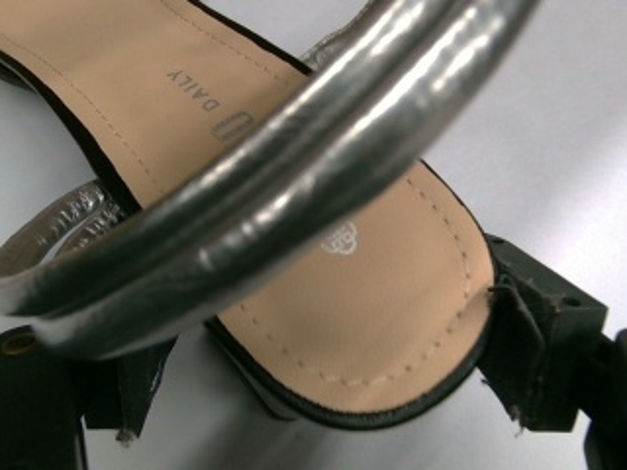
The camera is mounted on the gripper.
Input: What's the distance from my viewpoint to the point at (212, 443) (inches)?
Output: Approx. 4.4 inches.
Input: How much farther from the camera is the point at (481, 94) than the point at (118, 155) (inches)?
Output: Approx. 3.4 inches.
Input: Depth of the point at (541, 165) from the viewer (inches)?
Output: Approx. 6.4 inches.
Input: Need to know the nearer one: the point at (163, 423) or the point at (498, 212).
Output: The point at (163, 423).
